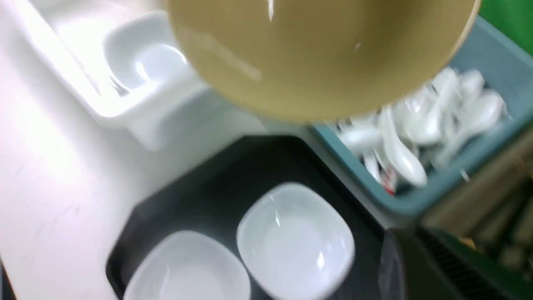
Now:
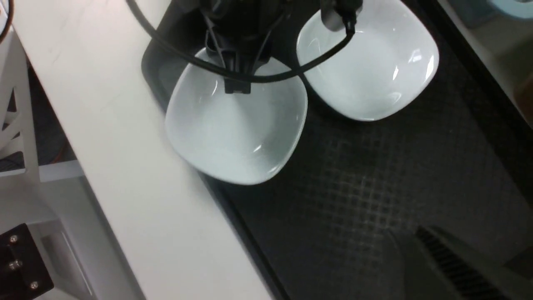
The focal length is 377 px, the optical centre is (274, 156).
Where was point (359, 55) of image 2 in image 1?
[292, 240]
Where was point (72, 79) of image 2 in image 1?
[42, 284]
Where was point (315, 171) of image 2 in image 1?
out of view
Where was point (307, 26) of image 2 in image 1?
[246, 222]
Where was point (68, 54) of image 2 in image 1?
[41, 260]
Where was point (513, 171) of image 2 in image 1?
out of view
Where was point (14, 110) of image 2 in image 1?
out of view
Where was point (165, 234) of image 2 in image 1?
out of view
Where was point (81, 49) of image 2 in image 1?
[53, 255]
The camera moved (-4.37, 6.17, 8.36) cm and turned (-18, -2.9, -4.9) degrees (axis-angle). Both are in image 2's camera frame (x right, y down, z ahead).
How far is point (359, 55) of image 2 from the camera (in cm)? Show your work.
Match in image 1: (292, 240)
Lens distortion: small
Without the rotation = (292, 240) rotated by (18, 2.9, 4.9) degrees = (309, 122)
Shift in y = 122 - 55 = 67 px
Pixels from centre = 122 - 156 = -34 px
Depth = (focal length * move down - pixels from centre * move ahead) / shift = (377 * 6.17 - (-34) * 8.36) / 67 = (2326.09 - (-284.24)) / 67 = 2610.33 / 67 = 39.0 cm
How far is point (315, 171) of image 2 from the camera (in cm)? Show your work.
Match in image 1: out of view, so can't triangulate
Estimated depth ~ 38.2 cm
